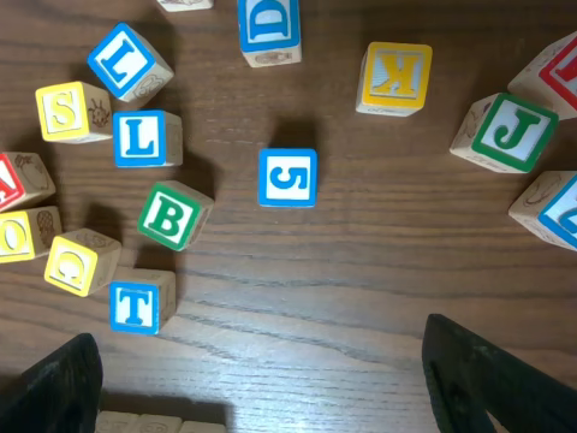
Input: If the image is turned a quarter turn clockwise, does the blue-bordered cube at (289, 166) end up higher or lower than the blue-rimmed cube at (569, 208)?
Output: higher
Input: Suppose the picture is shown in a mirror. Does the blue-rimmed cube at (569, 208) then appear on the left?
Output: yes
